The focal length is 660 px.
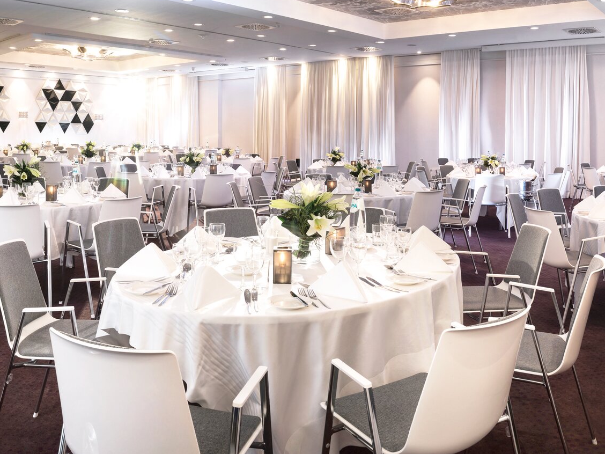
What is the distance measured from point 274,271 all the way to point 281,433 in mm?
703

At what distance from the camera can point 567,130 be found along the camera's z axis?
13.7 metres

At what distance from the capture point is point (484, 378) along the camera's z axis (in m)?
2.02

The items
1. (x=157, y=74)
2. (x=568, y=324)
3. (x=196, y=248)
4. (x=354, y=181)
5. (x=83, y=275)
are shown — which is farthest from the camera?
(x=157, y=74)

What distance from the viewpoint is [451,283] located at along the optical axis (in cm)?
295

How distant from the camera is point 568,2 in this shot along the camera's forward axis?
10868mm

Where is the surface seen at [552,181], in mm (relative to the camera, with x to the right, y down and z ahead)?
(3657, -662, 9376)

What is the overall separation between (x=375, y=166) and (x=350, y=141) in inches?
276

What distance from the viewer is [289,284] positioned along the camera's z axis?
2.86 m

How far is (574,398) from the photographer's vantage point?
3588 mm

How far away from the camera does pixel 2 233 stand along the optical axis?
16.6 ft

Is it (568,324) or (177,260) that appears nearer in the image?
(177,260)

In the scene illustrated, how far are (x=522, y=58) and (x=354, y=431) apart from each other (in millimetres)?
13586

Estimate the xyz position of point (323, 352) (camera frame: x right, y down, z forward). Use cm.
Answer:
(8, 46, 242)

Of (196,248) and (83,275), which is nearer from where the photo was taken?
(196,248)

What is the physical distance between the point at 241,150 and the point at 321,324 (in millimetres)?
18310

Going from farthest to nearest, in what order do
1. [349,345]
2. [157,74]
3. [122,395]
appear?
1. [157,74]
2. [349,345]
3. [122,395]

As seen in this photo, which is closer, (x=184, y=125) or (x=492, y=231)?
(x=492, y=231)

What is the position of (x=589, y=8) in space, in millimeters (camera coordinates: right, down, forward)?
(4762, -3614, 10523)

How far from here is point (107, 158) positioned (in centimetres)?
1510

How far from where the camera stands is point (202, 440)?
2078 millimetres

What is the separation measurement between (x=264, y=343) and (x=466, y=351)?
0.76 meters

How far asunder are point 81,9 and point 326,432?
10.2 m
